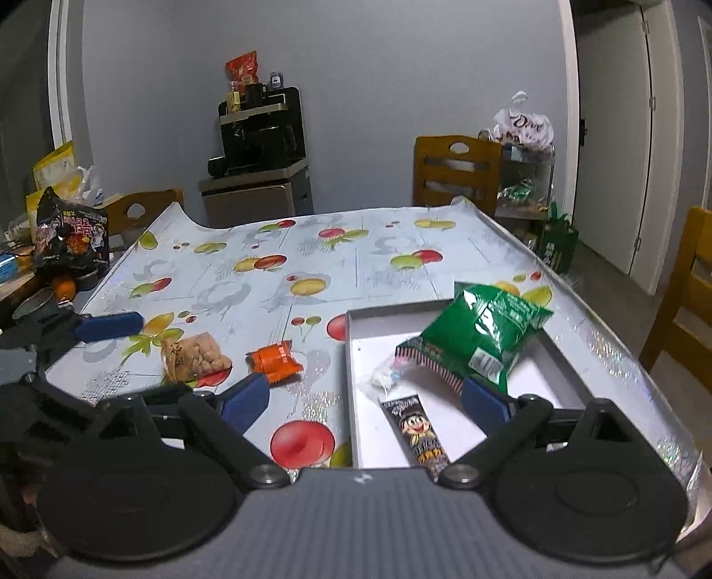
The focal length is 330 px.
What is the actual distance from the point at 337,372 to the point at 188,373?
164 millimetres

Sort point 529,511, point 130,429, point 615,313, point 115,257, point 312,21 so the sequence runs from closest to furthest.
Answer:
1. point 529,511
2. point 130,429
3. point 115,257
4. point 312,21
5. point 615,313

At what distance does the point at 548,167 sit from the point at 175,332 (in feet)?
4.935

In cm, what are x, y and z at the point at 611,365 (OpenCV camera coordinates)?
(24.6, 6.8, 25.5)

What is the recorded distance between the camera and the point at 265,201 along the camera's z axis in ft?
3.930

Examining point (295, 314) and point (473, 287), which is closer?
point (473, 287)

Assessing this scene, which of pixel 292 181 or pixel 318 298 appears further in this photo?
pixel 292 181

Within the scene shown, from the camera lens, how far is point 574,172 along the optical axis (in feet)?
4.496

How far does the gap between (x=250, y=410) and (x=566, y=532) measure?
106 millimetres

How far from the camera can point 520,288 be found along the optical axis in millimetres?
420

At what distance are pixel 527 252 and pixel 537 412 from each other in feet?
1.452

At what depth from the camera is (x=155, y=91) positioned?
121.7 centimetres

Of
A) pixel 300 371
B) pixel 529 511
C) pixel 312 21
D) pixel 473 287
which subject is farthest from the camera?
pixel 312 21

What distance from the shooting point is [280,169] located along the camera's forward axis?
1.199 m

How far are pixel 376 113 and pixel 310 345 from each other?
131.8 centimetres

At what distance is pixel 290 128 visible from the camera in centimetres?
126.5

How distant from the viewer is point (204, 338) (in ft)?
1.152

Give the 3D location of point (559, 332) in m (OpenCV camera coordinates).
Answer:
(0.221, 0.039, 0.326)

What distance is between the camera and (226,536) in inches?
1.43

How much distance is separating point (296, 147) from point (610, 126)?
2.258 meters

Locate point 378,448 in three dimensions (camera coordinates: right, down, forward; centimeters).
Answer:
(1.2, 11.9, 24.3)

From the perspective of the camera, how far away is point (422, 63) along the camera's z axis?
1.193 m
